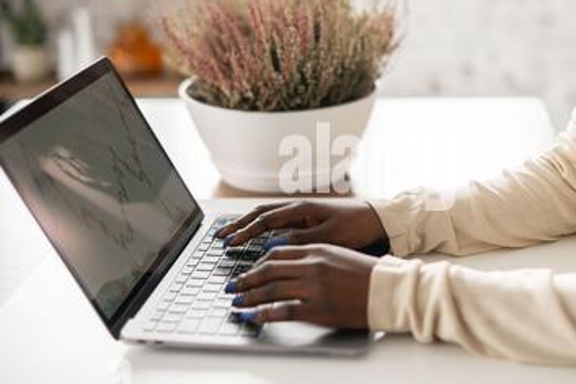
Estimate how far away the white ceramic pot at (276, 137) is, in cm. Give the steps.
Edges: (178, 91), (373, 105)
Actual size ≈ 28.3 cm
Apparent size = sqrt((373 - 178)^2 + (105 - 91)^2) = 196 px
Focal length ≈ 890 px
Depth = focal length * actual size / apparent size = 890 * 28.3 / 196 = 128.5 cm
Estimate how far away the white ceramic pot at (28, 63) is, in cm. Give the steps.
Edges: (9, 61), (51, 61)
Actual size ≈ 14.0 cm
Apparent size = 51 - 9 = 42 px
Depth = focal length * actual size / apparent size = 890 * 14.0 / 42 = 296.7 cm
